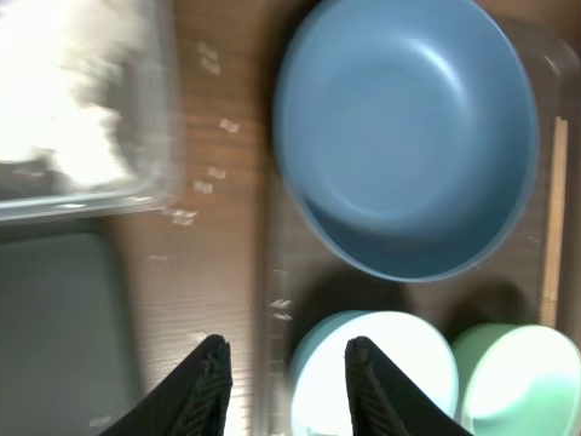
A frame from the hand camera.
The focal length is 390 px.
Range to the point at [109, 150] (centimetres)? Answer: Roughly 22.8 centimetres.
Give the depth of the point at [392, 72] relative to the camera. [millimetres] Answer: Roughly 306 millimetres.
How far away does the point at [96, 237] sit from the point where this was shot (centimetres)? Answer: Roughly 24.6 centimetres.
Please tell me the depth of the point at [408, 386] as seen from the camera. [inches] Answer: Roughly 2.6 inches.
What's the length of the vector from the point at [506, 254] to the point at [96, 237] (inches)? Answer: Roughly 13.1 inches.
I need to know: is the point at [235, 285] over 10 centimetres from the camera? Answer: Yes.
